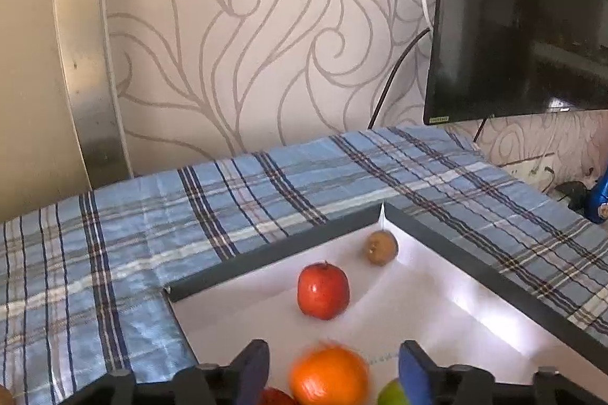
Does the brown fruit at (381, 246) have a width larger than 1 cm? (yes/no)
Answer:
Yes
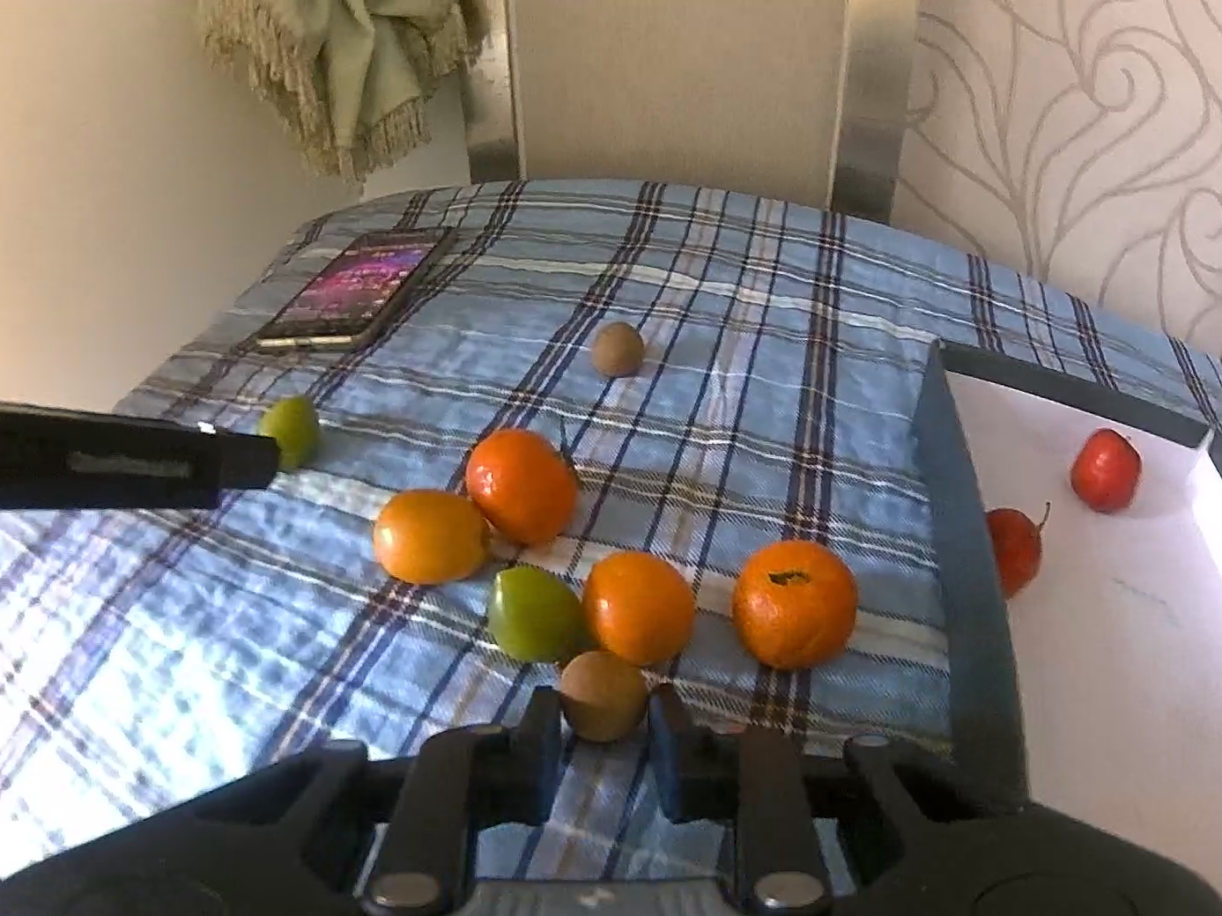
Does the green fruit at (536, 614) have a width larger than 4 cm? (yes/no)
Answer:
No
